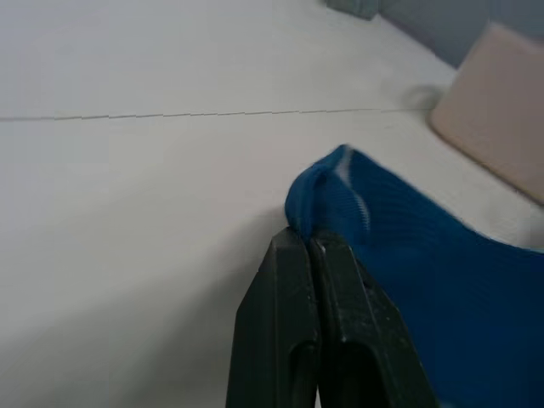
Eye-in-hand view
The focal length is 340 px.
**what's the gap in depth from the spot at column 162, row 298 to the spot at column 209, row 222**
32 millimeters

**Quick one: depth of the spot at column 20, row 359?**
91 millimeters

**Camera distance of the spot at column 351, row 212?**
119 millimeters

**how far away is the spot at column 178, row 114 from the camera in this shot**
197 millimeters

**Give the depth of the spot at column 359, row 189 relative to the camera.**
124 millimeters

**does the spot at column 316, row 350 exceed 100 millimeters in distance from the camera**
no

